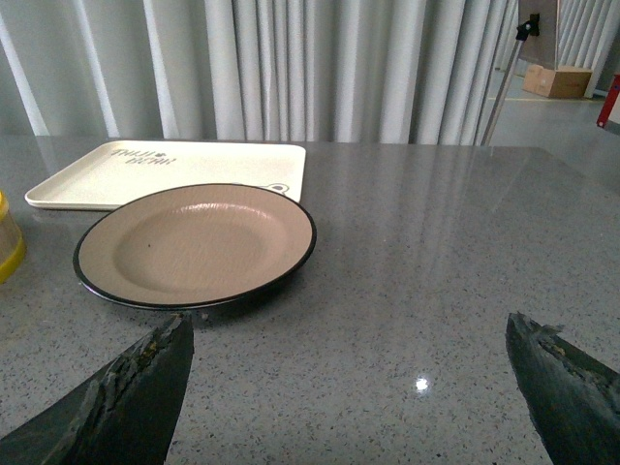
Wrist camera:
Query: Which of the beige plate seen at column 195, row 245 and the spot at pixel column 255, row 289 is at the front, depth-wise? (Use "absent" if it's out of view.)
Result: The spot at pixel column 255, row 289.
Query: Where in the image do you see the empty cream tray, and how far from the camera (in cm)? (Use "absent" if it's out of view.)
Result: column 166, row 170, 64 cm
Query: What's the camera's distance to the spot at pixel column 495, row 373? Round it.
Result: 30 cm.
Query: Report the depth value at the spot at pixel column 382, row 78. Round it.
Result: 77 cm.
